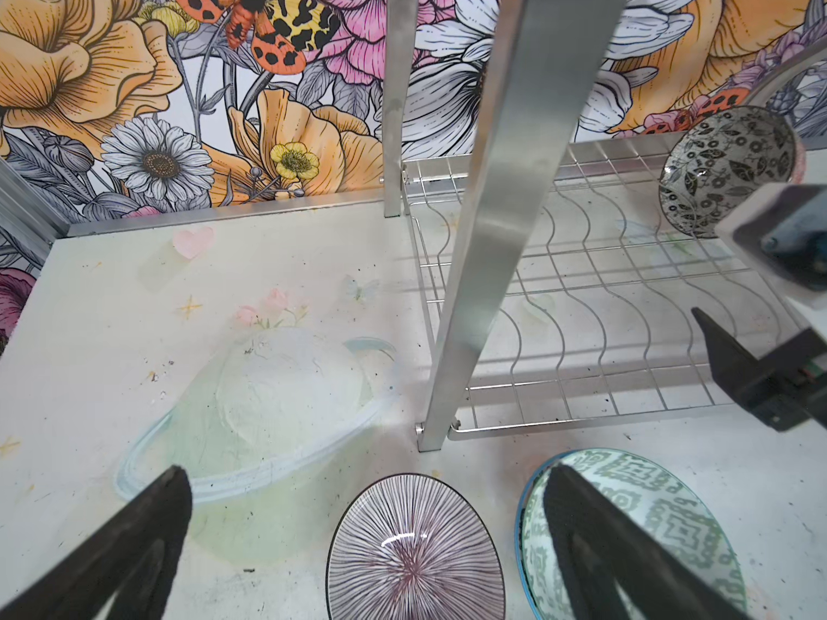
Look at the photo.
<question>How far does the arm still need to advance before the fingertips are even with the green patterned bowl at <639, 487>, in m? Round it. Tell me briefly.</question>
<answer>About 0.11 m, forward only.</answer>
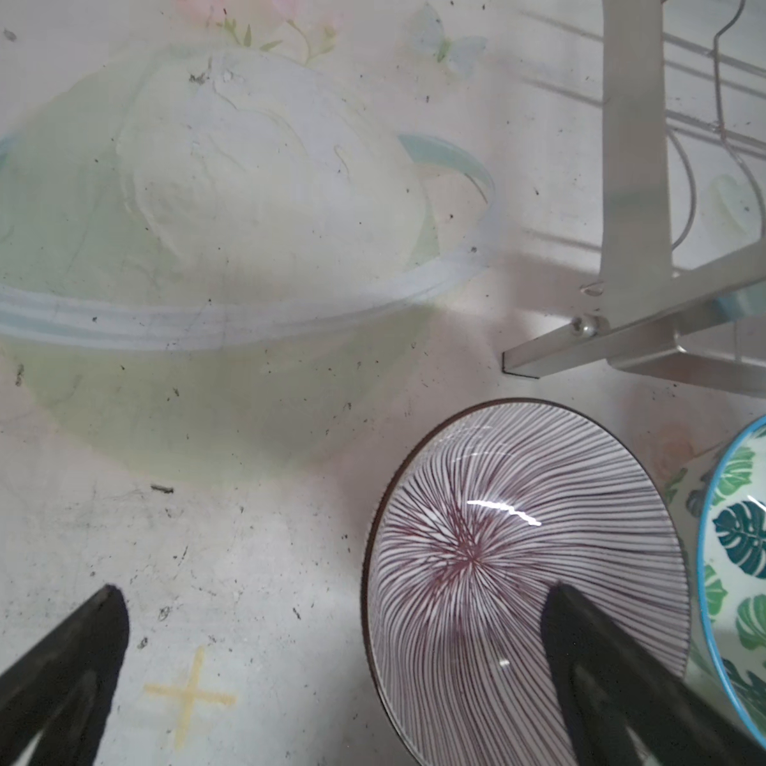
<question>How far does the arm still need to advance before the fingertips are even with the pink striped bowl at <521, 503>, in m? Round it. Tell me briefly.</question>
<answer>About 0.07 m, forward only.</answer>
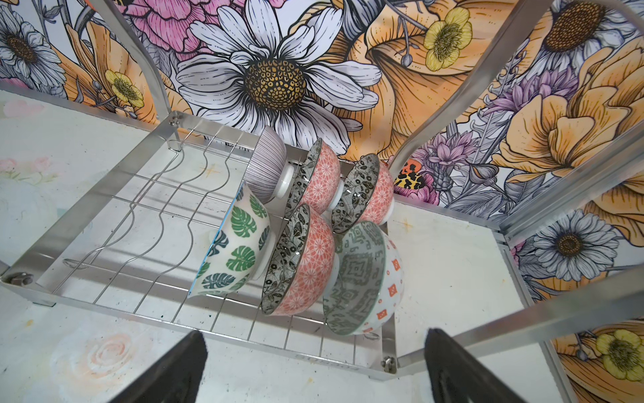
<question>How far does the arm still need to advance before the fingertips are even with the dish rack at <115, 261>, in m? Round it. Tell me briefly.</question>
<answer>About 0.17 m, forward only.</answer>
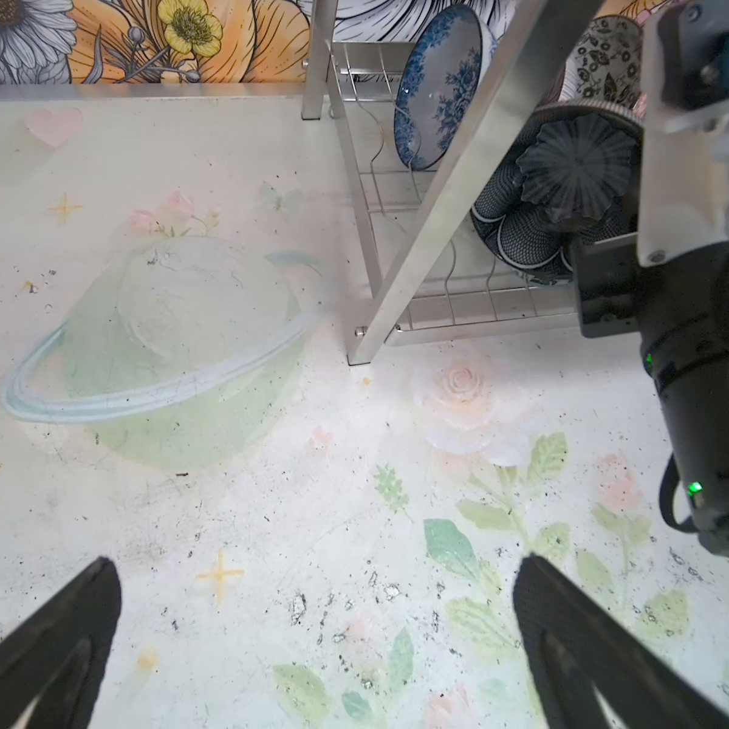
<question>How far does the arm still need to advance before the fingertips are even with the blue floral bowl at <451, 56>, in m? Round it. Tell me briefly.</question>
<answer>About 0.38 m, forward only.</answer>
